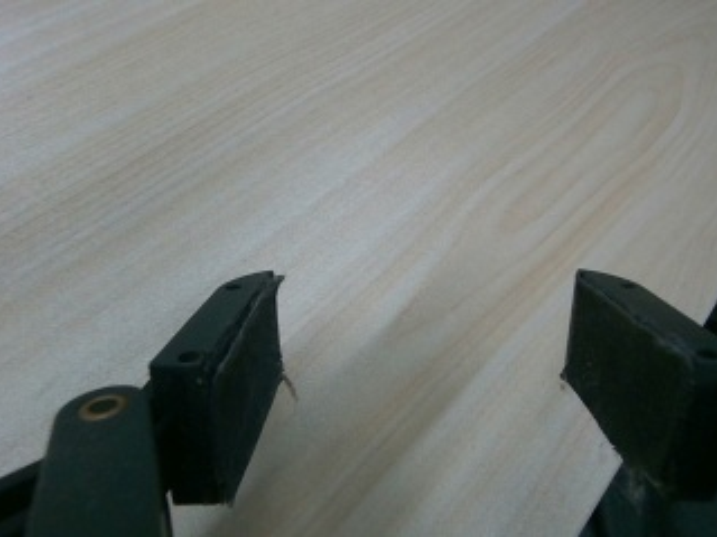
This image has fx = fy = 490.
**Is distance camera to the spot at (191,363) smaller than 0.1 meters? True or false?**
true

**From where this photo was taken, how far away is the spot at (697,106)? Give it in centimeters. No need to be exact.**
Maybe 19 centimeters.

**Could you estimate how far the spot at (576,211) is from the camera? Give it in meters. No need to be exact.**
I'd say 0.16 meters.

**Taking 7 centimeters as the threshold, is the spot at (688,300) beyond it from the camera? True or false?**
true

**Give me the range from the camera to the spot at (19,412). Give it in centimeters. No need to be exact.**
I'd estimate 11 centimeters.

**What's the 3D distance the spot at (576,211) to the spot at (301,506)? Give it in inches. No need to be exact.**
Around 5 inches, point to point.

